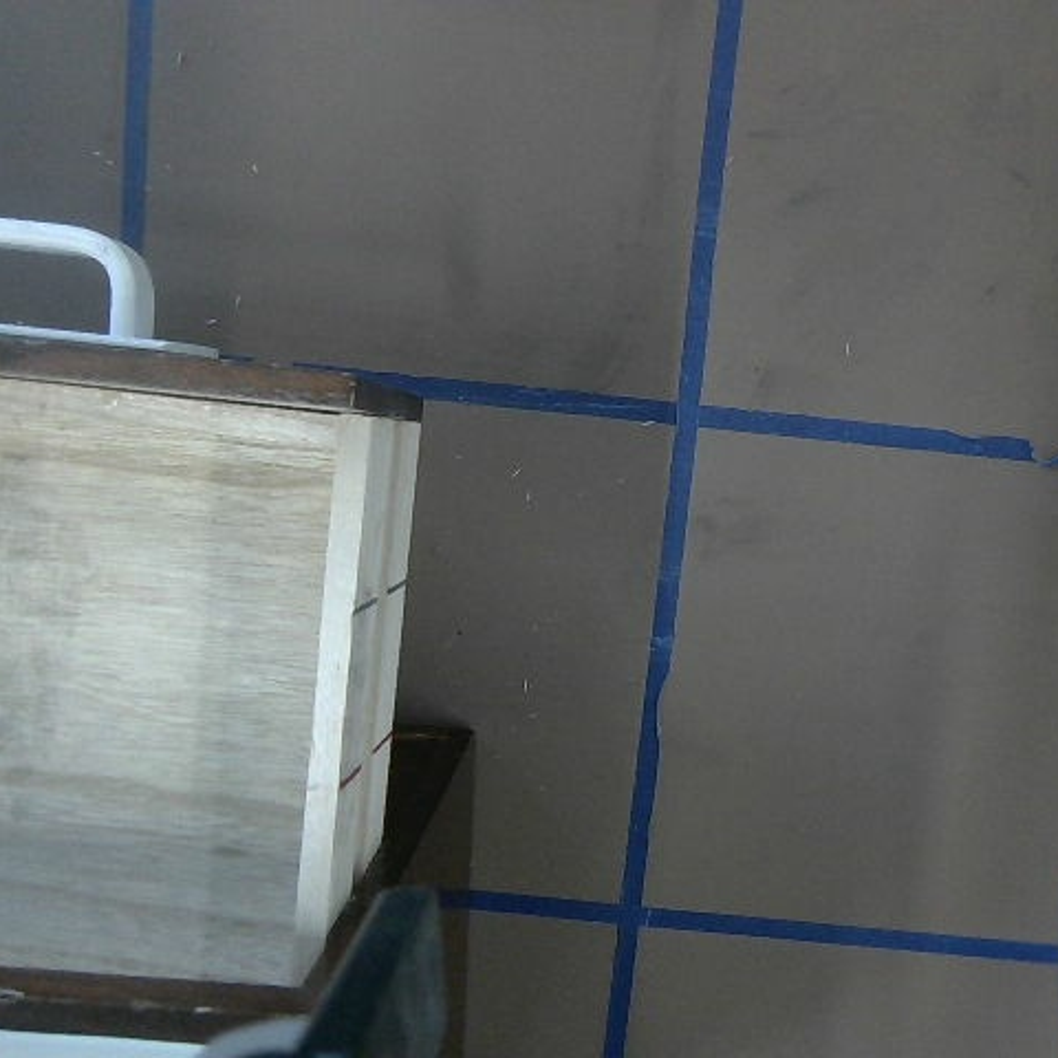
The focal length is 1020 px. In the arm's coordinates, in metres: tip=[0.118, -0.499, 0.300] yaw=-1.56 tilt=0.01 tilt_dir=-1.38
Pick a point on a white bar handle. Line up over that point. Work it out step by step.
White bar handle: pixel (131, 287)
Going straight down, the gripper lands at: (693, 592)
Gap right in the picture ~ -0.164 m
Gap up in the picture ~ 0.118 m
Picture right, in the arm's axes = (cos(yaw), sin(yaw)) = (cos(-1.56), sin(-1.56)) = (0.011, -1.000)
Picture up, in the arm's axes = (-sin(yaw), cos(yaw)) = (1.000, 0.011)
Move = gap right * picture right + gap up * picture up = -0.164 * (0.011, -1.000) + 0.118 * (1.000, 0.011) = (0.116, 0.165) m
Target = tip + move = (0.118, -0.499) + (0.116, 0.165) = (0.234, -0.334) m
Length of the move = sqrt(0.116**2 + 0.165**2) = 0.202 m
Already lined up (within 0.02 m)? 0.202 >= 0.02, so no
